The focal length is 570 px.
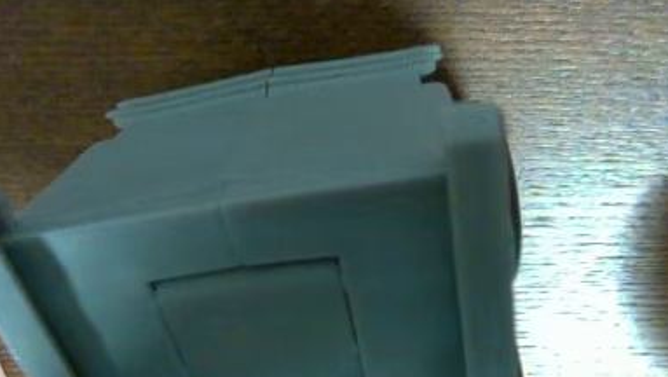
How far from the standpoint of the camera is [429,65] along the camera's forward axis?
0.102 metres

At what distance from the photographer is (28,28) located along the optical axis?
4.09 inches

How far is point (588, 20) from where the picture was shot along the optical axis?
9.9 centimetres

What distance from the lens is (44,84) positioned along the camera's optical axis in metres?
0.108

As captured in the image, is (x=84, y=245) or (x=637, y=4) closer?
(x=84, y=245)

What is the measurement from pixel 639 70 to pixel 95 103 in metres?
0.102

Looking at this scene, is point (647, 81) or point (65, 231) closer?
point (65, 231)

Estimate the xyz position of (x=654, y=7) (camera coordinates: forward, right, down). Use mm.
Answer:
(98, 56, -31)

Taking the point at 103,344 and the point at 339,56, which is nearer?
the point at 103,344

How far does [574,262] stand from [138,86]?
0.319 ft

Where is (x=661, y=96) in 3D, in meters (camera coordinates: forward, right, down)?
(0.105, 0.062, -0.017)

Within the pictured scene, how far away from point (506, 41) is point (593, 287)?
0.061 meters

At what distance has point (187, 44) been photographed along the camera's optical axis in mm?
104

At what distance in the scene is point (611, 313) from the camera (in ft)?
0.420

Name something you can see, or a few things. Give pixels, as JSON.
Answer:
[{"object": "grey-green dump bed", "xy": [306, 322]}]

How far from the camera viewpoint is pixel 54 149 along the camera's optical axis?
0.114 m

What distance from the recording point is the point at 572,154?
0.111 m
